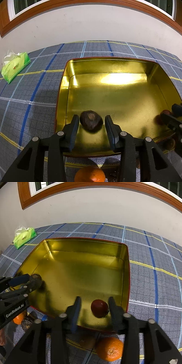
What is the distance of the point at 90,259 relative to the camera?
21.6cm

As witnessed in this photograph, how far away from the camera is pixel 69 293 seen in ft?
0.542

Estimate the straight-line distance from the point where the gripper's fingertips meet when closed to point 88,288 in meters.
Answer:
0.046

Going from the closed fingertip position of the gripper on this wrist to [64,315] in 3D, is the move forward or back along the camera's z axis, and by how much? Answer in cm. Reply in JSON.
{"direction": "back", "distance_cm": 5.1}

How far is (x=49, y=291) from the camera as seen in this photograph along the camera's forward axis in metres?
0.171

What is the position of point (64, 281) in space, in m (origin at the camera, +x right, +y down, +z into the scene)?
(-0.059, 0.017, 0.184)

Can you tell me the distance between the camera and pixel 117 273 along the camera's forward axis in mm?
186

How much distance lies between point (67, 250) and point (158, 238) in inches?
16.01

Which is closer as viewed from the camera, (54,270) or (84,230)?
(54,270)

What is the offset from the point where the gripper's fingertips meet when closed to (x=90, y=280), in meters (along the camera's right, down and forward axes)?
(-0.009, -0.027, 0.054)

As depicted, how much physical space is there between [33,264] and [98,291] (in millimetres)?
191

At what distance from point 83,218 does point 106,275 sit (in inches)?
19.39

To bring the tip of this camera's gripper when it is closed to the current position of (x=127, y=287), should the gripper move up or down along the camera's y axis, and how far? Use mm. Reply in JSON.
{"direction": "up", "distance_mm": 20}

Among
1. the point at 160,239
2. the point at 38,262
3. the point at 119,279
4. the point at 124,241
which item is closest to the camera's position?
the point at 119,279

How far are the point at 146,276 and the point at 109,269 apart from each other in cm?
9.5

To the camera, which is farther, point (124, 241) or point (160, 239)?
point (160, 239)

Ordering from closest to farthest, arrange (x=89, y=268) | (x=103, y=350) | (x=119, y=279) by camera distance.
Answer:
(x=103, y=350), (x=119, y=279), (x=89, y=268)

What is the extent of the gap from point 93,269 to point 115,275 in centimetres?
5.2

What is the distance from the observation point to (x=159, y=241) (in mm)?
283

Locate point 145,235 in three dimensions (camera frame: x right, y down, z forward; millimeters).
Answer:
(243, -177, 309)

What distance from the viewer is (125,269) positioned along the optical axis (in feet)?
0.522

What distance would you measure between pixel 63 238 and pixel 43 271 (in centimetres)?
10.1

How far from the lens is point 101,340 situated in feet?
0.317

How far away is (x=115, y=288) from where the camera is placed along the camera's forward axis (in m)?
0.165

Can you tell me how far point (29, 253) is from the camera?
27.5 cm

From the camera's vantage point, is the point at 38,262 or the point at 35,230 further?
the point at 35,230

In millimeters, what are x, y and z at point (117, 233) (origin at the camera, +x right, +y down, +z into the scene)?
(104, -154, 302)
